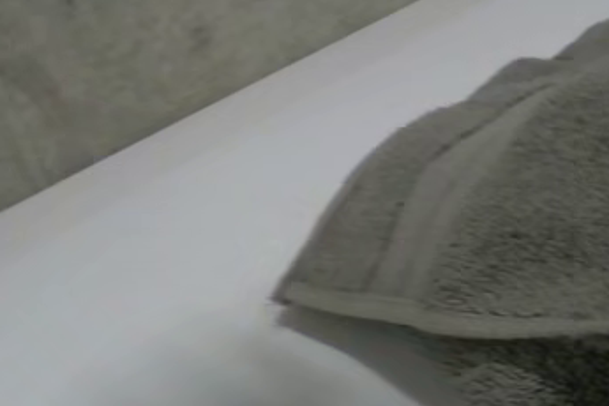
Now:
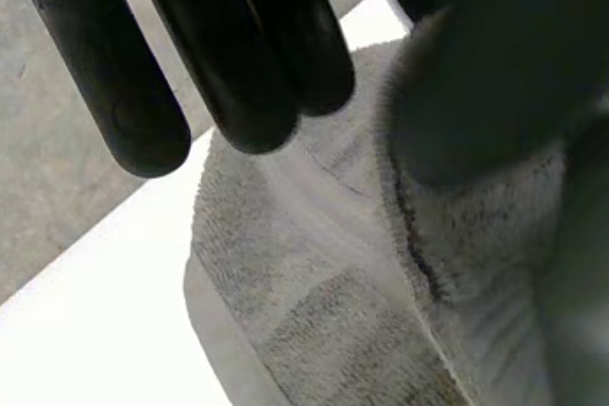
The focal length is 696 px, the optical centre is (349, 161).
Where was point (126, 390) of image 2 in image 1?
out of view
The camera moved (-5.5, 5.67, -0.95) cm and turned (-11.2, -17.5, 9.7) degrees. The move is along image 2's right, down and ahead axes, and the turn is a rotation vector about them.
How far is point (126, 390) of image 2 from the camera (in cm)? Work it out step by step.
In image 1: out of view, so can't triangulate
Depth ≈ 33.8 cm
